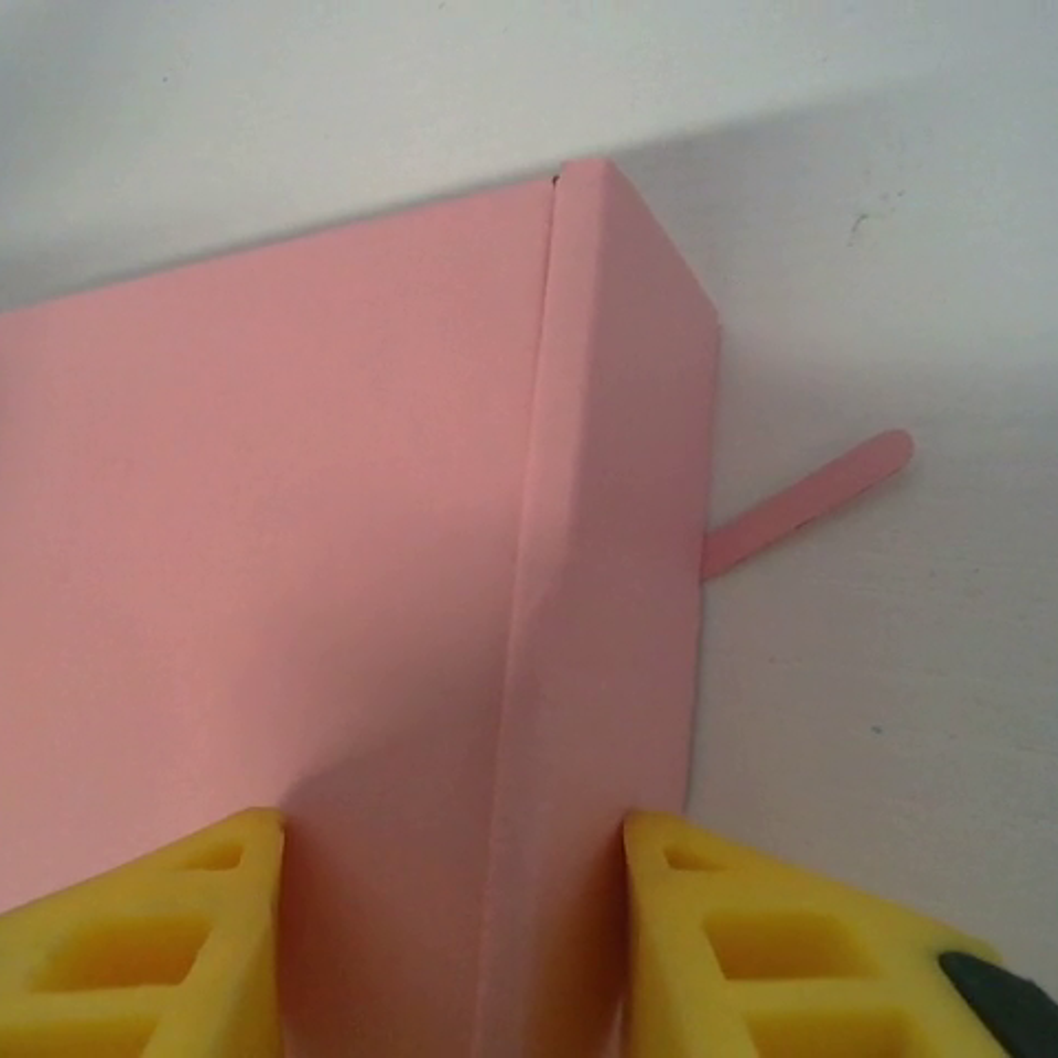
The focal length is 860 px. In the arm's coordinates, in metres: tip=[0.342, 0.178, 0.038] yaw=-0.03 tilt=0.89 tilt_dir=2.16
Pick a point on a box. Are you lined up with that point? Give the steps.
Box: at (175, 574)
Where the gripper would land, going straight down: (451, 855)
Error right in the image ≈ -0.031 m
Error up in the image ≈ 0.032 m
Image right, in the arm's axes = (cos(yaw), sin(yaw)) = (cos(-0.03), sin(-0.03)) = (1.000, -0.030)
Image up, in the arm's axes = (-sin(yaw), cos(yaw)) = (0.030, 1.000)
Move = error right × image right + error up × image up = -0.031 × (1.000, -0.030) + 0.032 × (0.030, 1.000) = (-0.030, 0.033) m
Target = tip + move = (0.342, 0.178) + (-0.030, 0.033) = (0.312, 0.211) m
Length of the move = √((-0.030)² + 0.033²) = 0.045 m
Lined up (within 0.02 m)? 0.045 ≥ 0.02, so no
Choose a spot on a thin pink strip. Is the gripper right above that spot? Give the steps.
Thin pink strip: at (814, 486)
Where the gripper would land, going straight down: (451, 855)
Error right in the image ≈ 0.035 m
Error up in the image ≈ 0.042 m
Image right, in the arm's axes = (cos(yaw), sin(yaw)) = (cos(-0.03), sin(-0.03)) = (1.000, -0.030)
Image up, in the arm's axes = (-sin(yaw), cos(yaw)) = (0.030, 1.000)
Move = error right × image right + error up × image up = 0.035 × (1.000, -0.030) + 0.042 × (0.030, 1.000) = (0.036, 0.041) m
Target = tip + move = (0.342, 0.178) + (0.036, 0.041) = (0.378, 0.219) m
Length of the move = √(0.036² + 0.041²) = 0.055 m
Lined up (within 0.02 m)? 0.055 ≥ 0.02, so no
